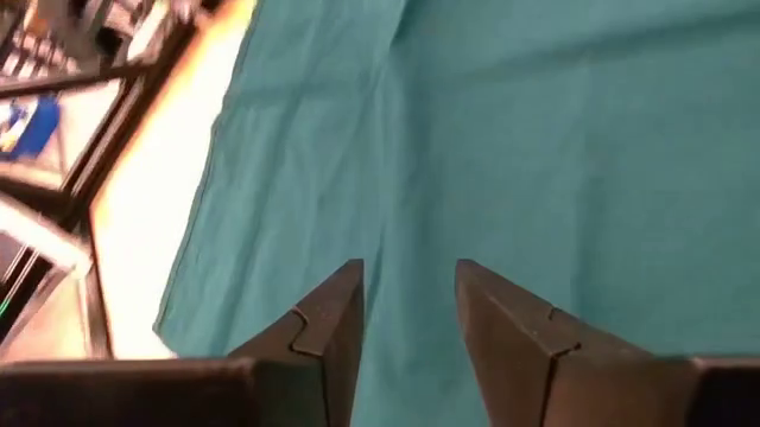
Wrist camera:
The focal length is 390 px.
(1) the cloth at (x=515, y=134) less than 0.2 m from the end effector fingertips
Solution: Yes
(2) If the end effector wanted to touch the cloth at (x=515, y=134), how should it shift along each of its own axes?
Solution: 0.058 m right; 0.025 m up; 0.102 m forward
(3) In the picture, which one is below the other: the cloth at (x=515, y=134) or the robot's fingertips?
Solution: The robot's fingertips
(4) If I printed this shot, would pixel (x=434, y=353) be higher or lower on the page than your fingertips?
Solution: Lower
